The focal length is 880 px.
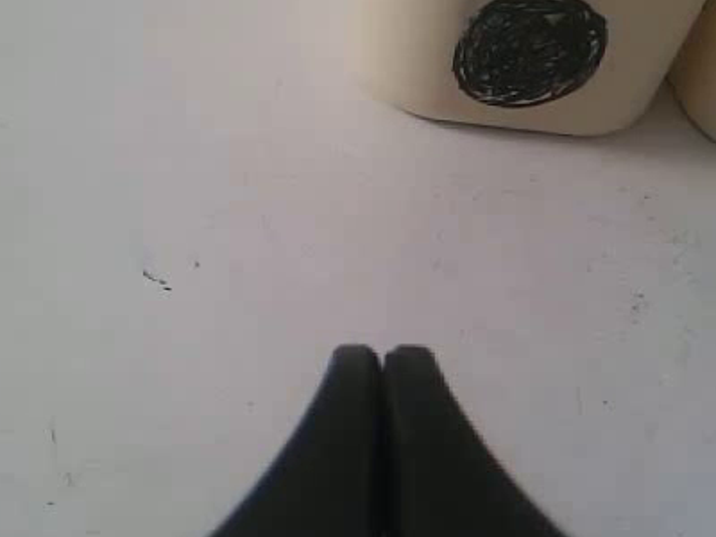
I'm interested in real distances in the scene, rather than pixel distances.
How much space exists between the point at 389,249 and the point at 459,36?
0.332 feet

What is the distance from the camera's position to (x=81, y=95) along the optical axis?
15.21 inches

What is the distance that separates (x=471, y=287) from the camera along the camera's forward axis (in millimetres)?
340

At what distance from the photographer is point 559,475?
0.284 meters

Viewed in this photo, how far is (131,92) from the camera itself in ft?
1.297

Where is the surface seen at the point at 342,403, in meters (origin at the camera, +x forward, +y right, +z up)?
(0.100, -0.002, -0.015)

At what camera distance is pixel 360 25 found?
40.8cm

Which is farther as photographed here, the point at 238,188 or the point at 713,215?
the point at 713,215

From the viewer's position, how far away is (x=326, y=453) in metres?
0.090

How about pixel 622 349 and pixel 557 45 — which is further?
pixel 557 45

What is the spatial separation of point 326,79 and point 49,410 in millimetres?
226

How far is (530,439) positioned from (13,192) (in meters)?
0.208

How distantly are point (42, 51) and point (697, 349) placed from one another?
31.3cm

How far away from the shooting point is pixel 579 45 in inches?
14.81

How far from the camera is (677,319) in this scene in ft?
1.140

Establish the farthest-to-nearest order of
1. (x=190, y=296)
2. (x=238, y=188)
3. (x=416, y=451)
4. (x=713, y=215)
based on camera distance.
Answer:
(x=713, y=215), (x=238, y=188), (x=190, y=296), (x=416, y=451)

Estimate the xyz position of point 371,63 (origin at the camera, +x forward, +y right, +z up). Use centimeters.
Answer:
(41.1, 0.6, 9.7)

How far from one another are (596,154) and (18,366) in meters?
0.277

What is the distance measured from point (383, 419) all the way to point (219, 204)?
0.862 ft

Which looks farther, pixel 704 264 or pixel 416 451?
pixel 704 264

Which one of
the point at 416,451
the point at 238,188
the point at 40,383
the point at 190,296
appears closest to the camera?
the point at 416,451

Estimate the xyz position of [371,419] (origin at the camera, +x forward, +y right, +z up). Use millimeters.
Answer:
(96, 1, -16)

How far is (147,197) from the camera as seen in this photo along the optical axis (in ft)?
1.131
